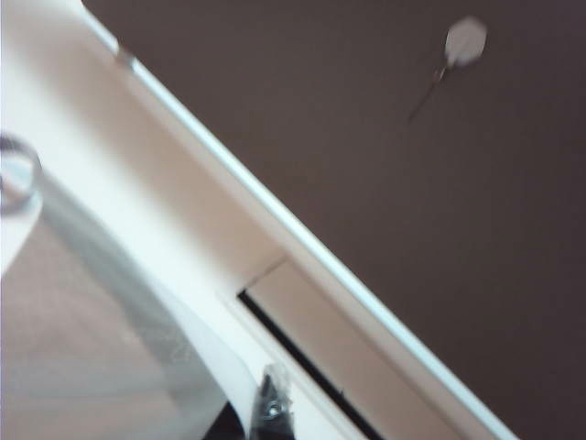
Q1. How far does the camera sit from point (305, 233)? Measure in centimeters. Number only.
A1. 48.6

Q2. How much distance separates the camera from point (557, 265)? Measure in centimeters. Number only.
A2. 35.0

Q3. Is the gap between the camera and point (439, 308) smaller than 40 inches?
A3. Yes.

